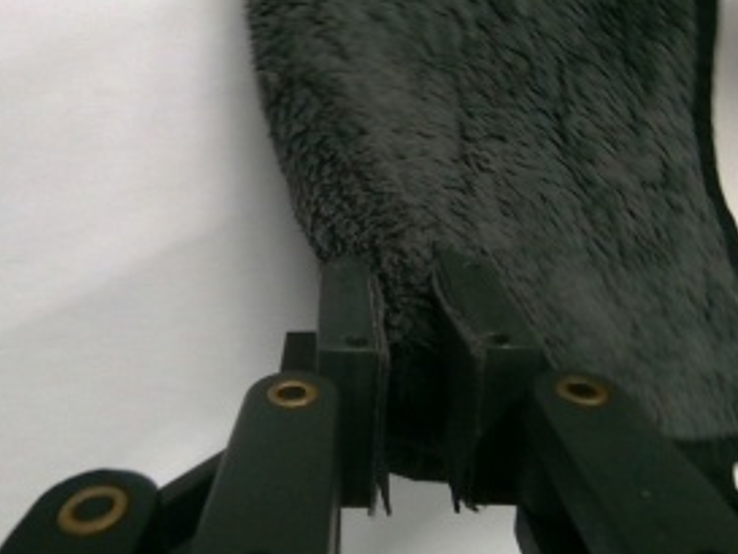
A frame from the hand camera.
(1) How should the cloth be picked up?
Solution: Pinch an edge and lift gently
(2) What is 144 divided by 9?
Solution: 144 divided by 9 is 16.
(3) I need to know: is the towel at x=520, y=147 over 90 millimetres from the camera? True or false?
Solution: true
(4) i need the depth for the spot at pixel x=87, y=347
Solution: 126 millimetres
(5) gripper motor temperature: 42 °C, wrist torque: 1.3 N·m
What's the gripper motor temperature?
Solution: 42 °C
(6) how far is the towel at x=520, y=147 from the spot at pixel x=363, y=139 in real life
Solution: 48 millimetres
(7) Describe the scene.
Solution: A black two-fingered gripper reaches in from the bottom of the view, with its jaws at the edge of a fuzzy dark grey cloth. The cloth has a black border and lies on a plain white surface.
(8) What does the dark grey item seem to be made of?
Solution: Soft, fuzzy plush fabric
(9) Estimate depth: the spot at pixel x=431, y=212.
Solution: 114 millimetres
